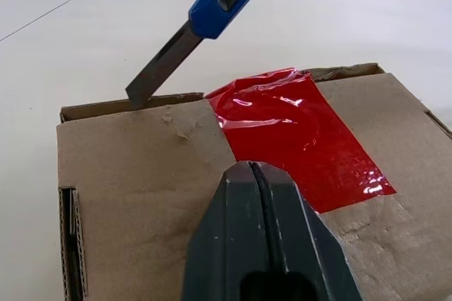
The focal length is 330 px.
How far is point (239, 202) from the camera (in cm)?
7.2
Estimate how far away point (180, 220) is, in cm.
9.3
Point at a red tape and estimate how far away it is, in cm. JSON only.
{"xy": [297, 135], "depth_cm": 11.9}
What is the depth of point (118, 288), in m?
0.08
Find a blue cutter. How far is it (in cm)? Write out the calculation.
Location: (213, 12)
Edges: (190, 9), (219, 34)
Span in the image = √((219 - 190)² + (34 - 9)²) = 38 px
Real span ≈ 1.3 cm
Distance = focal length × real span / span in the image = 330 × 1.3 / 38 = 11.3 cm
